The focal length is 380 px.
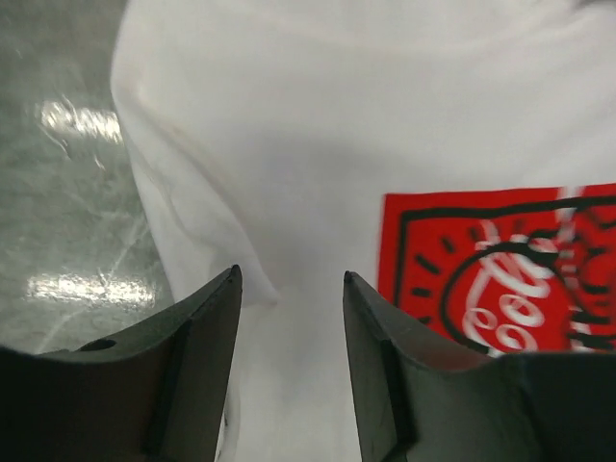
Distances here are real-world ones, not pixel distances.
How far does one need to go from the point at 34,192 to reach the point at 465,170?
242mm

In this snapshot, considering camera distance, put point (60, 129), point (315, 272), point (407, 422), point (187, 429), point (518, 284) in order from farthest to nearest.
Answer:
point (518, 284) > point (315, 272) > point (60, 129) > point (187, 429) > point (407, 422)

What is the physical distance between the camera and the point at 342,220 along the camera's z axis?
22.0 centimetres

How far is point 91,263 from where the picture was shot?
0.636 ft

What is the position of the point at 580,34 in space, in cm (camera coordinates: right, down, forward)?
(18.1, -13.2, 24.7)

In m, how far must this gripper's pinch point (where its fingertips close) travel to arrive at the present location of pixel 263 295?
0.076

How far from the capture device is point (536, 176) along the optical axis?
25.7 cm

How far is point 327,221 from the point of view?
0.218m

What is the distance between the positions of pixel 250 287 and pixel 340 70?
0.132m

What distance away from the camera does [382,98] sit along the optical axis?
0.216 meters

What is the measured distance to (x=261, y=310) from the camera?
22.1 cm

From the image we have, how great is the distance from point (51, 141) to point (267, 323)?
14.6cm

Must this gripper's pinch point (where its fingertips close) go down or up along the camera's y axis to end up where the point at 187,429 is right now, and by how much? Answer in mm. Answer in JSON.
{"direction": "down", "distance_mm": 28}

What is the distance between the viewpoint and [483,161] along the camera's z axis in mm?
243

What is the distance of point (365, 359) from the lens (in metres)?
0.096

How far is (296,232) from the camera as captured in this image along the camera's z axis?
0.217m

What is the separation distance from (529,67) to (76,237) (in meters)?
0.288

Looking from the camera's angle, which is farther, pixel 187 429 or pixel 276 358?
pixel 276 358

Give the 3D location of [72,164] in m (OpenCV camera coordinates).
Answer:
(-0.115, -0.034, 0.183)

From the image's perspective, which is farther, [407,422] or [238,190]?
[238,190]

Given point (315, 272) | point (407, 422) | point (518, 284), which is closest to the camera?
point (407, 422)

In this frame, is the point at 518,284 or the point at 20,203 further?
the point at 518,284

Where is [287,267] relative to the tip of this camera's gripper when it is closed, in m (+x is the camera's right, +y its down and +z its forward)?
(-0.005, 0.002, 0.071)

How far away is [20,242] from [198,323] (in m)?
0.146

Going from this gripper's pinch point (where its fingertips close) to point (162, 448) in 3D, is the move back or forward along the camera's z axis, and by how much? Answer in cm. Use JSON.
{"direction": "back", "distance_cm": 7.4}

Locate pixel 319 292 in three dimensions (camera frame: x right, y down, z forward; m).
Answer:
(0.007, 0.035, 0.226)

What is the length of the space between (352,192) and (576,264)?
0.194 metres
